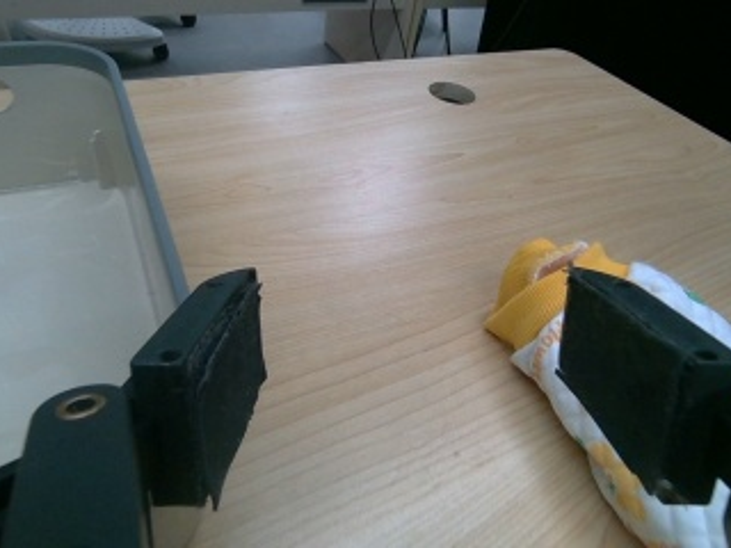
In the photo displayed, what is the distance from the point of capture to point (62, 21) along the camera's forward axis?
154.5 cm

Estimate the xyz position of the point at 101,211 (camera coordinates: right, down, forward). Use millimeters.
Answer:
(-163, -39, 304)

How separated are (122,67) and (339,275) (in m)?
1.658

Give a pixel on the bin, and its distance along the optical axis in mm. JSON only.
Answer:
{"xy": [12, 297], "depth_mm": 251}

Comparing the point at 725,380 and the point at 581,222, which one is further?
the point at 581,222

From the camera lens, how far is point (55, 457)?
5.5 centimetres

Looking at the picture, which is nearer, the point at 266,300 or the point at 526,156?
the point at 266,300

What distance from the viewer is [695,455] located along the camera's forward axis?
0.232 feet

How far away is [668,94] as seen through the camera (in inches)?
38.95

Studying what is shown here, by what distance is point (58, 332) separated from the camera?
0.790 ft

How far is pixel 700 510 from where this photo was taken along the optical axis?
0.609 ft

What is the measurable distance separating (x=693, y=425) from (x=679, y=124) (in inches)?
22.67

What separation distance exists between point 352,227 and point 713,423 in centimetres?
27.5

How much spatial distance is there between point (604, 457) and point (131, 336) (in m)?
0.225

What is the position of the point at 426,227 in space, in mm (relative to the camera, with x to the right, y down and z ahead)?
(42, -32, 344)

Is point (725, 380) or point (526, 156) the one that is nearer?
point (725, 380)

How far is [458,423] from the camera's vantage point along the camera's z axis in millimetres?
239

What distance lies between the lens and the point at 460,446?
0.231 metres
